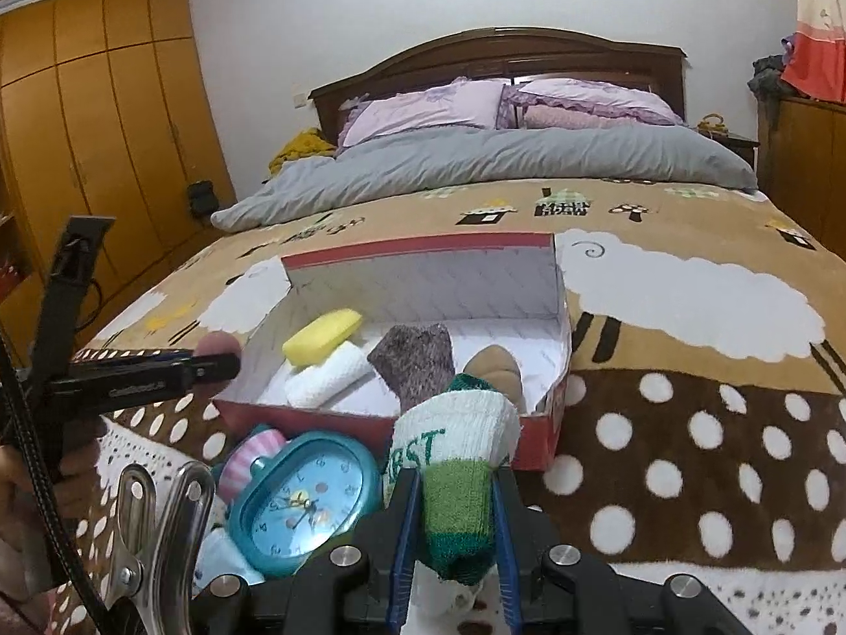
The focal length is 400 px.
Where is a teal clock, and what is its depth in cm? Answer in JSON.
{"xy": [308, 493], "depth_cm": 23.5}
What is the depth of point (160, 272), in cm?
186.9
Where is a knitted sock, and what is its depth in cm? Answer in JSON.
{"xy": [412, 359], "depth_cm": 25.1}
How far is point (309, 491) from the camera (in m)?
0.236
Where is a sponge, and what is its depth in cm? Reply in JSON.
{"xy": [311, 344], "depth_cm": 34.1}
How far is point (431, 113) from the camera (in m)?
1.323
